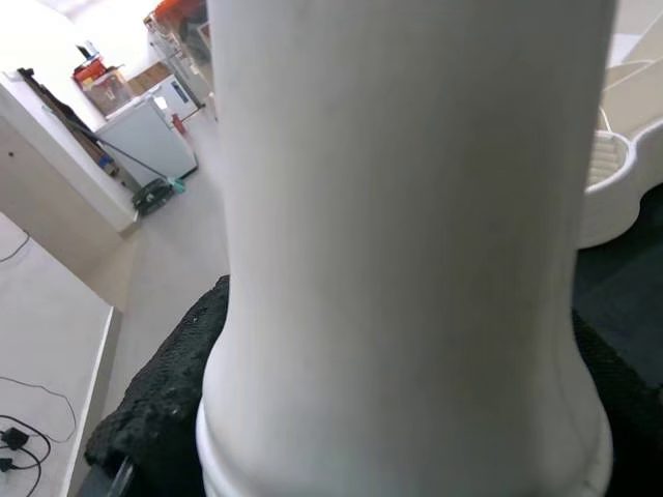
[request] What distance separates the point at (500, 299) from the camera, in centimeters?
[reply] Roughly 5.9 centimeters from the viewpoint.
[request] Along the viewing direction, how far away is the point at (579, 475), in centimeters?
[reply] Somewhere near 6.1 centimeters.
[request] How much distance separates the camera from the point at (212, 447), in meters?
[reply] It's roughly 0.061 meters from the lens.
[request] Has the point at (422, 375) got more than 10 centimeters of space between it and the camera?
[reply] nope
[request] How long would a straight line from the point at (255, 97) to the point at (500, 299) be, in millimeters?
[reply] 43 millimeters or so.
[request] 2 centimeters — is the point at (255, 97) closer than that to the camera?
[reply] nope
